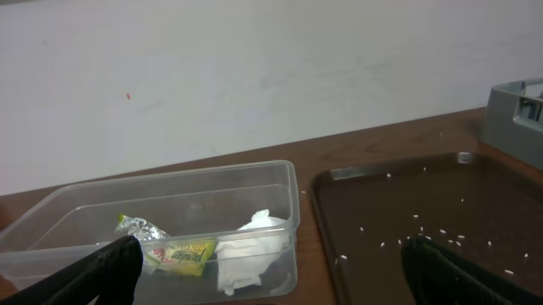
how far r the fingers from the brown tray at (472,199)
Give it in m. 0.392 m
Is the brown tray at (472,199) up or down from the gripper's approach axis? down
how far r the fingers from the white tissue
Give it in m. 0.192 m
